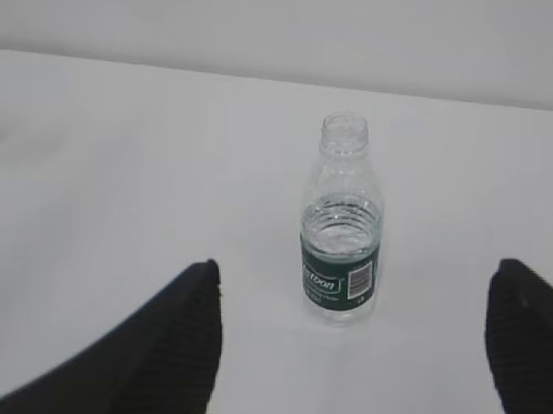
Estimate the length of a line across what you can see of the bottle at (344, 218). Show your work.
Actual size ~ 5.6 cm
Edge pixels: (301, 215), (381, 222)
Apparent size = sqrt((381 - 301)**2 + (222 - 215)**2) = 80 px
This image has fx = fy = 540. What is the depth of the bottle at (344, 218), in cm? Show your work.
Depth = focal length * actual size / apparent size = 540 * 5.6 / 80 = 37.8 cm
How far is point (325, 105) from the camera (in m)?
0.667
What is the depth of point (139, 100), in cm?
66.1
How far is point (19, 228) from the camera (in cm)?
49.5
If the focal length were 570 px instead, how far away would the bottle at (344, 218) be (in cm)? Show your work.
Depth = focal length * actual size / apparent size = 570 * 5.6 / 80 = 39.9 cm
